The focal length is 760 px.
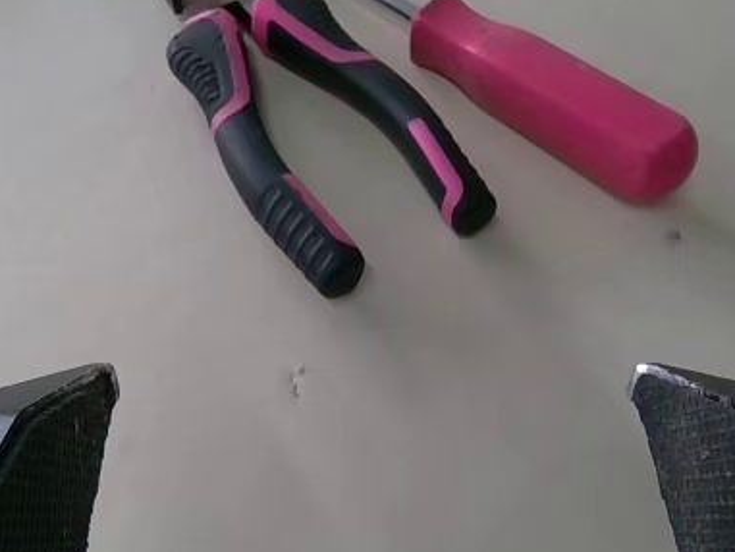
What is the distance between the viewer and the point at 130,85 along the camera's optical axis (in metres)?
0.22

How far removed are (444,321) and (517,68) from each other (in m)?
0.08

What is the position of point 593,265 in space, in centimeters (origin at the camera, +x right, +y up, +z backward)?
(5.5, 0.2, -19.2)

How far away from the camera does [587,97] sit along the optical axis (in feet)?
0.66

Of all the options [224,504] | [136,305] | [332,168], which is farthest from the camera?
[332,168]

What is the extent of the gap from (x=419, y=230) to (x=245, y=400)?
63 millimetres

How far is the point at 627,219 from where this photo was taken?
200mm

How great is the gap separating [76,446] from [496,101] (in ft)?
0.54

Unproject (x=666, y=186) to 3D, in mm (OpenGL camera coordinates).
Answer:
(75, 22, -199)

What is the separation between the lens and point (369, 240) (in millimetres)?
194

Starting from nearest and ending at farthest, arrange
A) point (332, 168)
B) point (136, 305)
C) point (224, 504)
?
point (224, 504)
point (136, 305)
point (332, 168)

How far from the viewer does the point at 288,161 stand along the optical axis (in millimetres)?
207

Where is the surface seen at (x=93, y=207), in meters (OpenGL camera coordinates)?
(-0.072, 0.018, -0.197)

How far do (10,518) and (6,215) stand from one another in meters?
0.15

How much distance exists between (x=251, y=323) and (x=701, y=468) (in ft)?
0.37

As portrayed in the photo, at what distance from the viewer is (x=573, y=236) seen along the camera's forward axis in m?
0.20

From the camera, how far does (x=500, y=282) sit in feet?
0.62

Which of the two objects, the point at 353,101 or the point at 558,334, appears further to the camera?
the point at 353,101

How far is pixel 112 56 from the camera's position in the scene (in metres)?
0.23

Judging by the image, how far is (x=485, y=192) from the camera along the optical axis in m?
0.19

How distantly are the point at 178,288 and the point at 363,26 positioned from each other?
10.6 cm

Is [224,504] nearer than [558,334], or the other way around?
[224,504]

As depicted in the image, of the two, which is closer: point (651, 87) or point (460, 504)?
point (460, 504)
